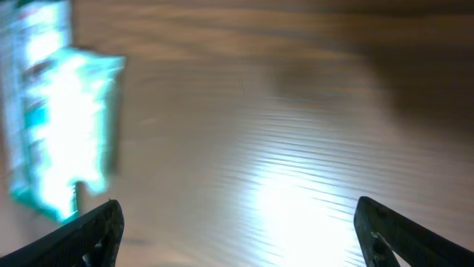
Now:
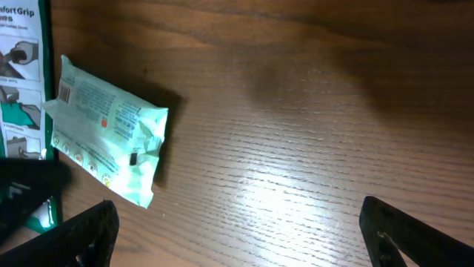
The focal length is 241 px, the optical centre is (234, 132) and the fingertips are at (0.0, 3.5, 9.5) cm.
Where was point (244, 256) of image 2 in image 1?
[241, 254]
